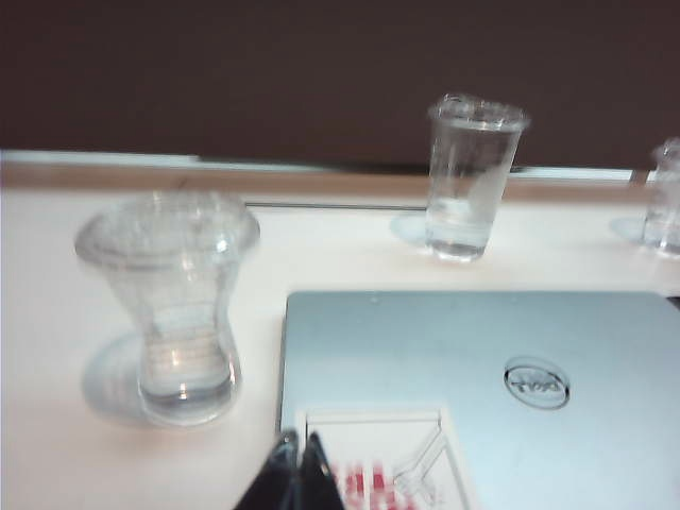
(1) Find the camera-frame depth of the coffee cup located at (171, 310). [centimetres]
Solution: I'd say 24.8 centimetres.
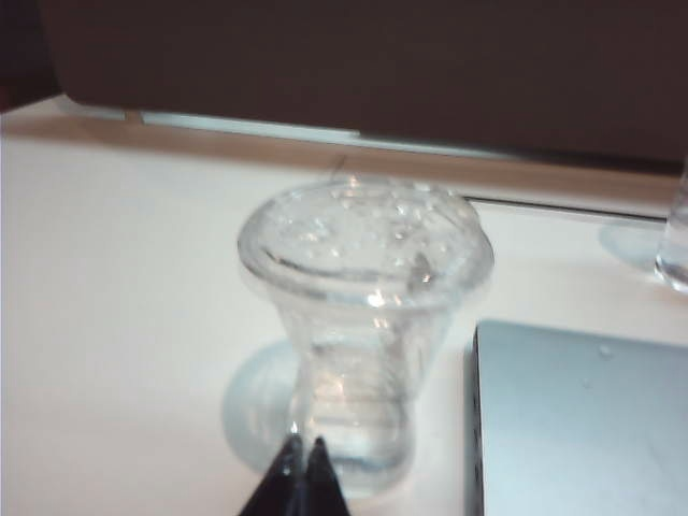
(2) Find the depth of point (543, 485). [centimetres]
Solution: I'd say 20.5 centimetres.
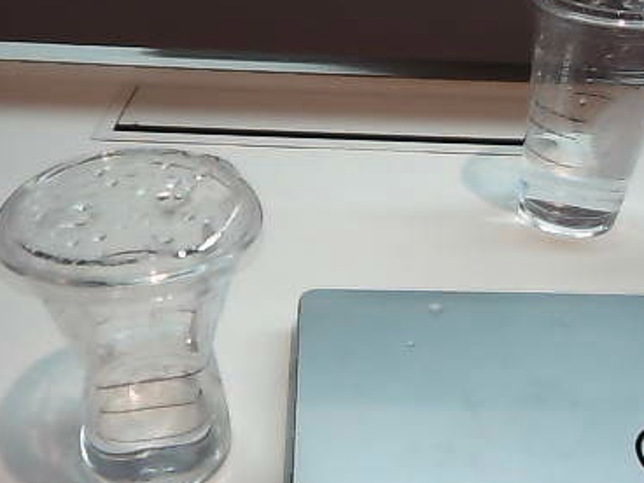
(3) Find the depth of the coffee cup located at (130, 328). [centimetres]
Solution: I'd say 26.6 centimetres.
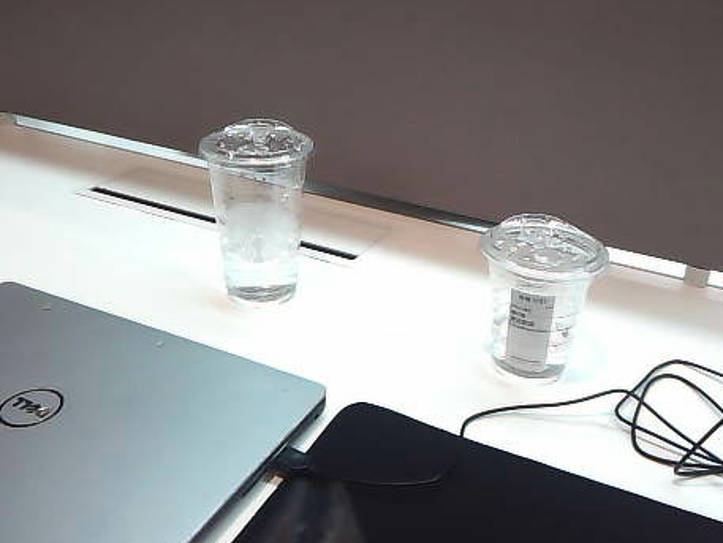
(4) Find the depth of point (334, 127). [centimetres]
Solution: I'd say 83.9 centimetres.
